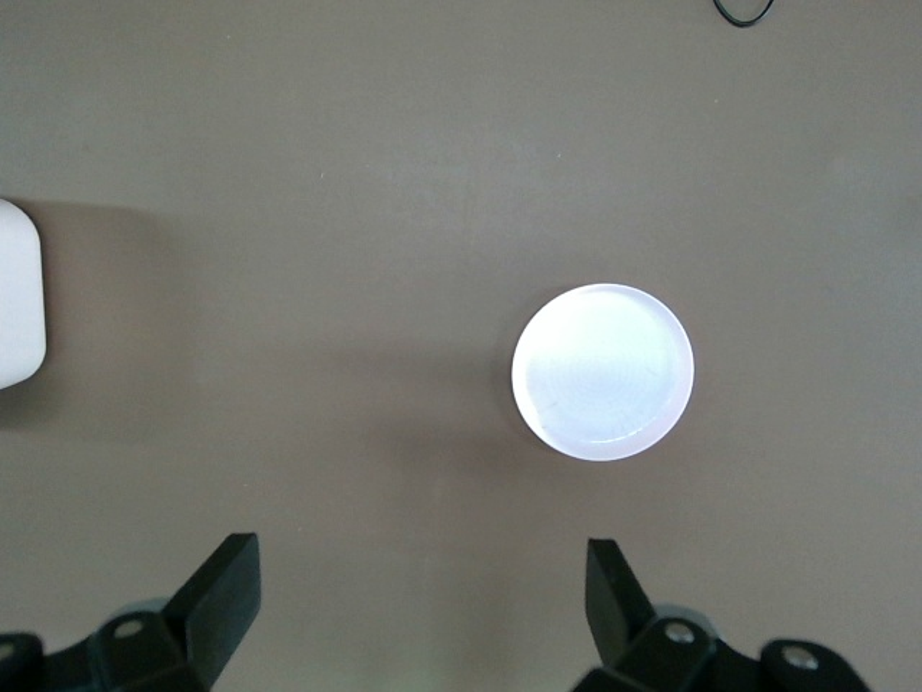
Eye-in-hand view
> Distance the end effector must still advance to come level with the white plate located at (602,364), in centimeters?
41.5 cm
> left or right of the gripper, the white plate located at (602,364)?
Right
